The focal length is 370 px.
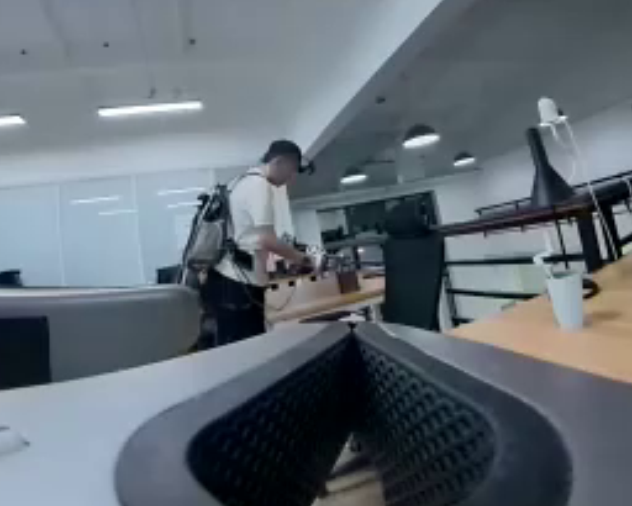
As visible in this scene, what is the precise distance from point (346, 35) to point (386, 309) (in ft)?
7.618

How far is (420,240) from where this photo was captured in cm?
154.4

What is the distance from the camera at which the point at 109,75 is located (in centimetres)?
431.1

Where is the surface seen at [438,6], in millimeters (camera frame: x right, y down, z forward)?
(644, -1272, 1591)

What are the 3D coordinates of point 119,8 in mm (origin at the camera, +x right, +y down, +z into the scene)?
(-2114, -2338, 3056)

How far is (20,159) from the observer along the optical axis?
15.066 feet

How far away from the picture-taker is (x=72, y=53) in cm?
364.5

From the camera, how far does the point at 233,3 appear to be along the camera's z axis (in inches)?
128.09

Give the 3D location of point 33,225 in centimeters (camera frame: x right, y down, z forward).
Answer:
(-389.2, -14.1, 464.7)

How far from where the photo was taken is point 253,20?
3.606m

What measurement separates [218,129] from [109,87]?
1.704 metres

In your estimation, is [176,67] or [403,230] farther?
[176,67]

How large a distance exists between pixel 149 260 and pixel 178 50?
9.175 ft

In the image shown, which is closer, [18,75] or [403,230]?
[403,230]

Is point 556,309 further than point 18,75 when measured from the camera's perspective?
No

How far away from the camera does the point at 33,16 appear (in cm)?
285.6

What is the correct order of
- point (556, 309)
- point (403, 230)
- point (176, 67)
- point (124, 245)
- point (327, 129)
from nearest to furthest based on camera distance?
point (556, 309) < point (403, 230) < point (327, 129) < point (176, 67) < point (124, 245)

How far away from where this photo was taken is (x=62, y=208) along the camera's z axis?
475.2cm

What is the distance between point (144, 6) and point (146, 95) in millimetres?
2049

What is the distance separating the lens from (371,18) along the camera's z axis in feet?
7.599

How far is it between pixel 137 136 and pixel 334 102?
334.1 cm

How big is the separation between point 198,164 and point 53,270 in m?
2.496

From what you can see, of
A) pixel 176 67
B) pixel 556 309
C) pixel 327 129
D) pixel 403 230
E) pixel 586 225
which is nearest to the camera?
pixel 556 309
